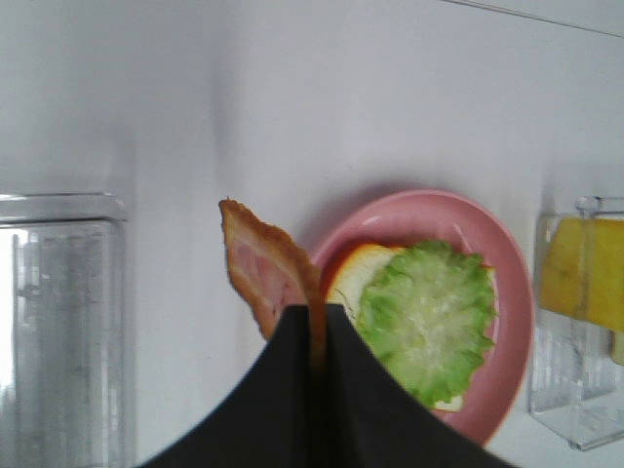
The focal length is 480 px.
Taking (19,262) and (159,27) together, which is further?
(159,27)

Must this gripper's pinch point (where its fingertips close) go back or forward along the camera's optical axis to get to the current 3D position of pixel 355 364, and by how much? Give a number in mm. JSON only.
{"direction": "back", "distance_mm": 33}

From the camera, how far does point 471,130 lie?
368mm

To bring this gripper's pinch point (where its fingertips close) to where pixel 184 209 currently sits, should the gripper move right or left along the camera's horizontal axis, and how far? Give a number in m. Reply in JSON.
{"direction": "left", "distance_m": 0.074}

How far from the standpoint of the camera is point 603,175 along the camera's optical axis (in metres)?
0.435

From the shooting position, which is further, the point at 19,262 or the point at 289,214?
the point at 289,214

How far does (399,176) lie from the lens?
345mm

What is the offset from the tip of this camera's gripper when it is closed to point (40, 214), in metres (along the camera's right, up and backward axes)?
(-0.117, 0.030, -0.090)

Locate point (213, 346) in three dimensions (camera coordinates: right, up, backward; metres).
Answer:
(-0.060, -0.083, -0.296)

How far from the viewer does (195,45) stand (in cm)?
28.1

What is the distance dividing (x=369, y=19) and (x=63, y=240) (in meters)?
0.233

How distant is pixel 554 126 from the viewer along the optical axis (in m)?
0.404

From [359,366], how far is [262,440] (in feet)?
0.090

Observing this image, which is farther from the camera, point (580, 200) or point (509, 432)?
point (509, 432)

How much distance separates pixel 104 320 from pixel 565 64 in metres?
0.397

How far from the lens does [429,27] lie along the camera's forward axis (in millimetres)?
345

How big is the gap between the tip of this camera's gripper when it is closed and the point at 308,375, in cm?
2.6

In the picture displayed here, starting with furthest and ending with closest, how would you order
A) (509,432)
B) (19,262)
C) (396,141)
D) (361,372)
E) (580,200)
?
(509,432) > (580,200) > (396,141) > (19,262) > (361,372)

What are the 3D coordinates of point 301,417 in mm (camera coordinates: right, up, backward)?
(-1, -31, -72)

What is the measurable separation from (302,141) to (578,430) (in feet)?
1.073

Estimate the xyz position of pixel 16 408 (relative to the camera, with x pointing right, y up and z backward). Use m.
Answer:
(-0.153, -0.102, -0.253)

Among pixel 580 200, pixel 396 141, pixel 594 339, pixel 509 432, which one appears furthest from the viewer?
pixel 594 339

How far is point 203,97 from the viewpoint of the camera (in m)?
0.285

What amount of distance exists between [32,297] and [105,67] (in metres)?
0.128

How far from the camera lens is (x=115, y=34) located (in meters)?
0.264

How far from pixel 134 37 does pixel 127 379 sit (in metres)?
0.192

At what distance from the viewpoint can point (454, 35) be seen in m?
0.354
